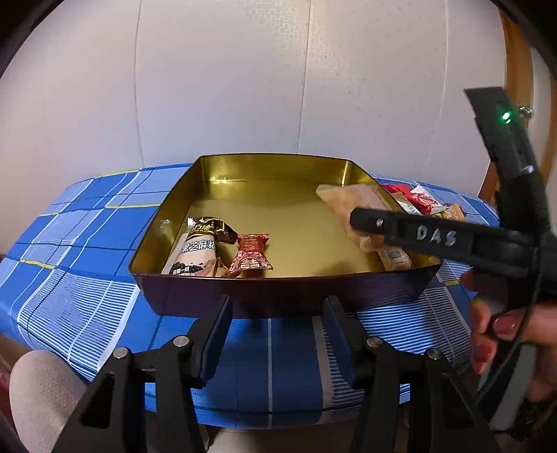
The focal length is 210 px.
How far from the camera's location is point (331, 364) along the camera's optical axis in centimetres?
13.9

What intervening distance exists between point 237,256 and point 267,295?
0.173 ft

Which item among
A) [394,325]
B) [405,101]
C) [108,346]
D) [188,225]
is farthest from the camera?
[405,101]

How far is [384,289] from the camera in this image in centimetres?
16.1

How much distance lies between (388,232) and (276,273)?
0.132 meters

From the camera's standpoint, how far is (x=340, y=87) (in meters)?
0.373

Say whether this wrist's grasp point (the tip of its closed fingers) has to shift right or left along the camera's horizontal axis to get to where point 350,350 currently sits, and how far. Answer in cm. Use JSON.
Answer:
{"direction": "right", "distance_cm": 2.9}

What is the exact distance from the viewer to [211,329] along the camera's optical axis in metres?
0.084

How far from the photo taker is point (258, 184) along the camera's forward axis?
0.367 meters

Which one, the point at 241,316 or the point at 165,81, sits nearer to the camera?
the point at 241,316

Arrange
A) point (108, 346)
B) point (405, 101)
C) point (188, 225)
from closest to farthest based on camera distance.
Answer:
point (108, 346)
point (188, 225)
point (405, 101)

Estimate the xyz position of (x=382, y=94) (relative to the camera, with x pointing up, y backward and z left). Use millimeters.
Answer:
(354, -376, -253)

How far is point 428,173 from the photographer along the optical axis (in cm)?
50.8

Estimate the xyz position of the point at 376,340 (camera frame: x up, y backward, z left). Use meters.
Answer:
(-0.040, -0.075, -0.041)

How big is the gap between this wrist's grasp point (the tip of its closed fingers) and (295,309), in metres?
0.041

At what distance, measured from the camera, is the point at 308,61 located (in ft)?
1.091

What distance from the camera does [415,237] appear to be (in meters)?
0.089

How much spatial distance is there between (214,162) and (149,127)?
242 millimetres

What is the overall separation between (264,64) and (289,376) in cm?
51.5

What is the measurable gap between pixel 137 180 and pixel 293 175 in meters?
0.335

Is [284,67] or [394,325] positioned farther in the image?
[284,67]

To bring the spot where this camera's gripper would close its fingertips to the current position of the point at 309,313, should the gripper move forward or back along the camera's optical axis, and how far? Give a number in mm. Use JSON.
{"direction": "forward", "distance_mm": 41}

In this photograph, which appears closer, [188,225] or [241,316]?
[241,316]

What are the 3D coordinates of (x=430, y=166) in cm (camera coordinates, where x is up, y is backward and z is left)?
(23.1, -49.2, -46.2)

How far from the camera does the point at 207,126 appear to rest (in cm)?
41.7

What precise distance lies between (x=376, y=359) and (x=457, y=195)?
2.159 feet

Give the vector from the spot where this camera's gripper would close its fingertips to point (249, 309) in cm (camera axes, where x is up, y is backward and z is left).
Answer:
(-1.7, -2.9, 2.1)
